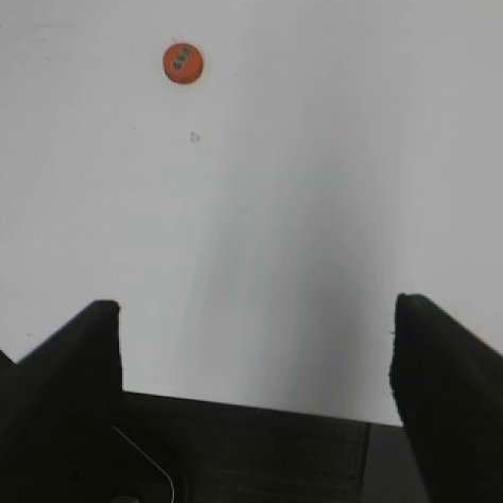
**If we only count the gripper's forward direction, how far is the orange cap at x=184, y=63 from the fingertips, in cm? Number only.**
29.8

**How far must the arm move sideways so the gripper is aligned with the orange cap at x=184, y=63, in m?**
left by 0.050

